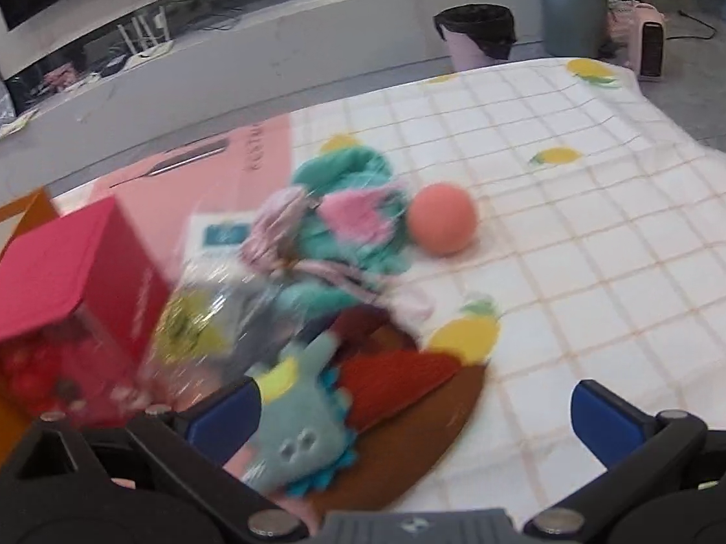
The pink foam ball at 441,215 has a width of 52 mm.
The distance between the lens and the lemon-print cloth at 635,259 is 338 mm.
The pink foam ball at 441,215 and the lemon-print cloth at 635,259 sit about 149 mm from each other.
